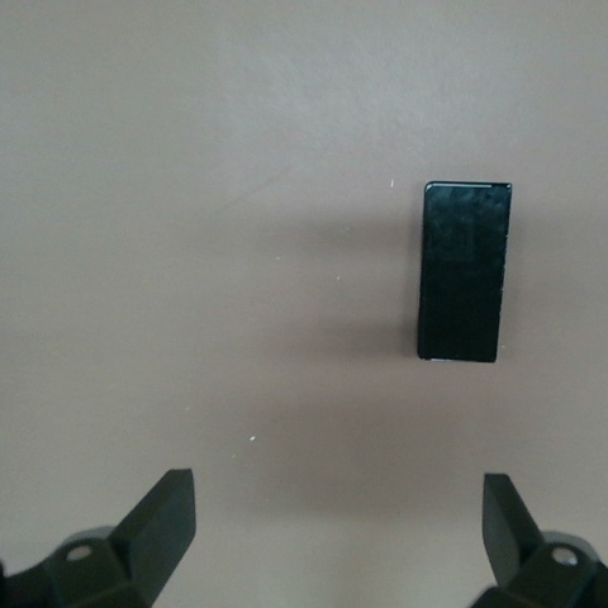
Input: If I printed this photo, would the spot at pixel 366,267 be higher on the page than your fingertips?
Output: Yes.
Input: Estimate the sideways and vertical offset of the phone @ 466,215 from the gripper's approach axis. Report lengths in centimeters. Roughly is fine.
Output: Right by 9 centimetres, up by 11 centimetres.
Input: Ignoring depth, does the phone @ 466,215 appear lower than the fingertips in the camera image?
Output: No.
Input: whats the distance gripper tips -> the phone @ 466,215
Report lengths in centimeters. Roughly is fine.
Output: 29 centimetres.
